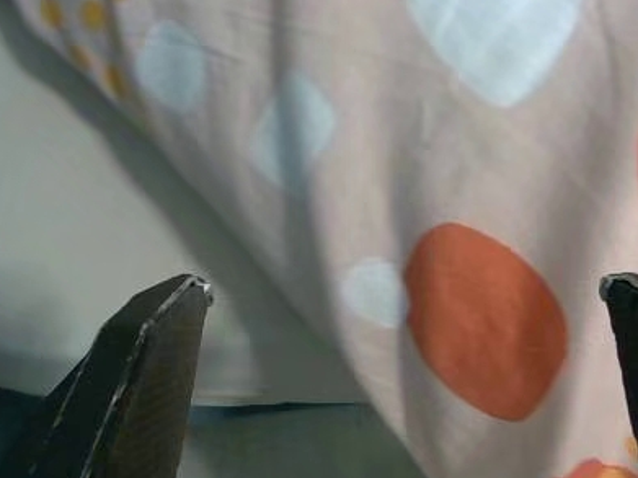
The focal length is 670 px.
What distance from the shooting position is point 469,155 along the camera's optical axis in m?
0.200

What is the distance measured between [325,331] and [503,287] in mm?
79

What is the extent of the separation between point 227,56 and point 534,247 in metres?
0.137

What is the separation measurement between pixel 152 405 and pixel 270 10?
18.5 centimetres

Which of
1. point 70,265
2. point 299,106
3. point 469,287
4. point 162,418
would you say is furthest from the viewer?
point 70,265

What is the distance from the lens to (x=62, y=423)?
75 millimetres

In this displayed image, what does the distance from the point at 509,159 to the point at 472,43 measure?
0.040 metres

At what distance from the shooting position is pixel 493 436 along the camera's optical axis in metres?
0.205

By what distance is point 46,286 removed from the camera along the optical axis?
0.392m

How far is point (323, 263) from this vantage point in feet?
0.771

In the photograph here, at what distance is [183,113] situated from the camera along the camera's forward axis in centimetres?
27.5

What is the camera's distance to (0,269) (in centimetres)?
39.6

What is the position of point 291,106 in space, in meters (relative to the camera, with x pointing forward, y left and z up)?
(0.236, 0.010, 0.047)

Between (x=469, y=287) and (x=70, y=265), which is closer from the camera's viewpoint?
(x=469, y=287)

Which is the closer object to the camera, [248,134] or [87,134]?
[248,134]

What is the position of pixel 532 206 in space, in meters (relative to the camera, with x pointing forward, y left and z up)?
(0.188, -0.061, 0.010)

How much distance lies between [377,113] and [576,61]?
6.4cm

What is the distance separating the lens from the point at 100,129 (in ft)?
1.309

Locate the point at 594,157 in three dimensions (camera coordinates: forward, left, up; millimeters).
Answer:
(181, -77, 23)

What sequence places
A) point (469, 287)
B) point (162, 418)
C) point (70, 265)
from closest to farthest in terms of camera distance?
point (162, 418) → point (469, 287) → point (70, 265)

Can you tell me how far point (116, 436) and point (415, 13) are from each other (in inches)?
6.92

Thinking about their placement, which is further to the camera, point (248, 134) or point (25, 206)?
point (25, 206)

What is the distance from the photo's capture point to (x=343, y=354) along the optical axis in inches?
9.63
